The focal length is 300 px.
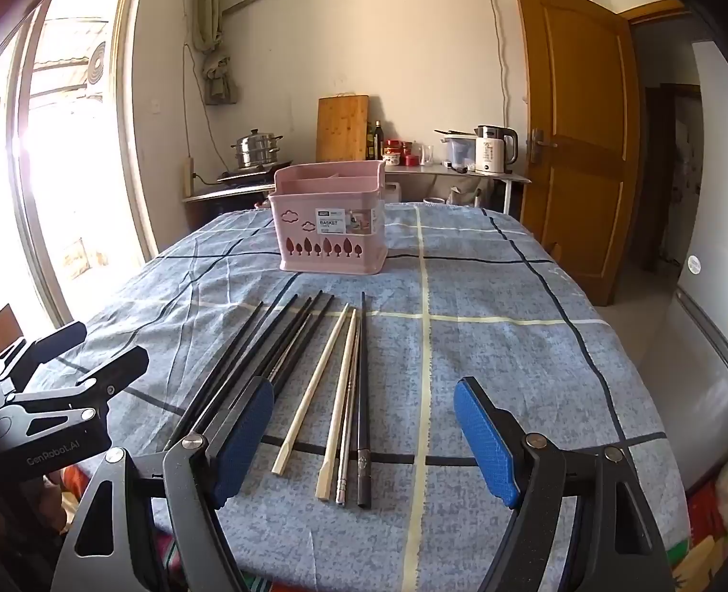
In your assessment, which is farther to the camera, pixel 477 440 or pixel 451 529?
pixel 451 529

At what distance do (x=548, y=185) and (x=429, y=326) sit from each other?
4.694 ft

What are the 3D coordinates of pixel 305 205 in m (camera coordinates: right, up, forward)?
(-0.075, 0.116, 0.361)

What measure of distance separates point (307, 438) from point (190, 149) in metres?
1.843

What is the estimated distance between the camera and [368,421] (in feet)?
0.624

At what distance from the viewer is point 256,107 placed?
61.43 inches

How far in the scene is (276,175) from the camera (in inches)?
15.22

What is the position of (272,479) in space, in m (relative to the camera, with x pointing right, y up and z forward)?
(-0.057, -0.115, 0.152)

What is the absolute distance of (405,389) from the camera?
216 mm

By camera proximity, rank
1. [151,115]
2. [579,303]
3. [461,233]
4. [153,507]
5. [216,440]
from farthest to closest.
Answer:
[151,115] > [461,233] > [579,303] > [153,507] > [216,440]

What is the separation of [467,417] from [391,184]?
5.428 feet

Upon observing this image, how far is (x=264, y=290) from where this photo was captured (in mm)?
362

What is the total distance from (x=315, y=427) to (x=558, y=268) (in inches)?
15.73

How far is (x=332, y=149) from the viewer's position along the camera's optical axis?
160.8cm

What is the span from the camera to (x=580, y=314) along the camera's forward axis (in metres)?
0.273

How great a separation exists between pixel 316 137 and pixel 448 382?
1818 millimetres

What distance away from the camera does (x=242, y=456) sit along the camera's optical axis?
2.90 inches

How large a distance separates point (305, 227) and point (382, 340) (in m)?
0.196

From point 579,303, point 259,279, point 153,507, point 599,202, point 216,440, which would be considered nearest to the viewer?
point 216,440

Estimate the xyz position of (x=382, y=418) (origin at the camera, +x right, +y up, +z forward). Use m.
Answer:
(0.013, -0.085, 0.193)

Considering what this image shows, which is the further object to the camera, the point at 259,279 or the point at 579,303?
the point at 259,279

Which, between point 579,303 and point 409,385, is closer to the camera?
point 409,385

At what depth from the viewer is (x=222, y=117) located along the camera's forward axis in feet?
5.235
